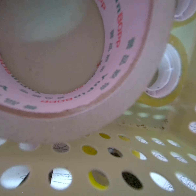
Question: Give the depth of pixel <67, 20> relative to the camera. I need it in cm. Leave out the unit.
Answer: 7.3

Question: Which is nearer to us in this shot, pixel <8, 61> or pixel <181, 6>?
Answer: pixel <8, 61>

Question: Estimate the real-world distance between pixel <71, 69> and pixel <46, 78>. I need it in cm. Leave out the unit.
Answer: 1.9

Question: What is the distance between the camera and pixel <71, 69> in cm? Leave out the unit.
Answer: 7.9

